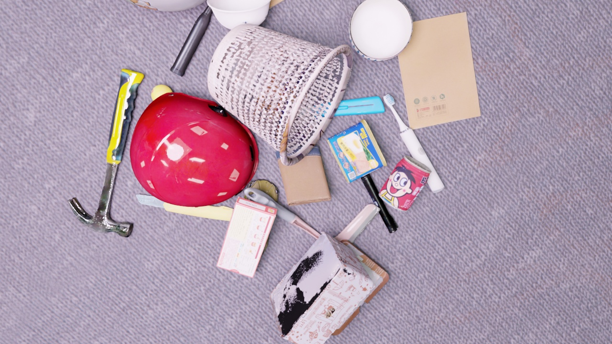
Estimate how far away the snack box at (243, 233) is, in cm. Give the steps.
Opposite edges: (257, 203), (235, 272)
Actual size across the line of sight ≈ 13.9 cm
Size in the image = √((257 − 235)² + (272 − 203)²) = 72 px
Focal length ≈ 440 px
Distance from the camera = focal length × actual size ÷ size in the image = 440 × 13.9 ÷ 72 = 84.9 cm
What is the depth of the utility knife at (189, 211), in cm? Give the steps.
Opposite edges: (138, 201), (231, 214)
Actual size across the line of sight ≈ 19.0 cm
Size in the image = √((231 − 138)² + (214 − 201)²) = 94 px
Distance from the camera = focal length × actual size ÷ size in the image = 440 × 19.0 ÷ 94 = 88.9 cm
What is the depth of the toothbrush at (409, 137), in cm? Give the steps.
Opposite edges: (384, 95), (439, 191)
Actual size across the line of sight ≈ 22.2 cm
Size in the image = √((439 − 384)² + (191 − 95)²) = 111 px
Distance from the camera = focal length × actual size ÷ size in the image = 440 × 22.2 ÷ 111 = 88.0 cm
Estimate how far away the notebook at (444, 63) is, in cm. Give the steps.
Opposite edges: (429, 19), (446, 123)
Actual size across the line of sight ≈ 21.0 cm
Size in the image = √((446 − 429)² + (123 − 19)²) = 105 px
Distance from the camera = focal length × actual size ÷ size in the image = 440 × 21.0 ÷ 105 = 88.0 cm
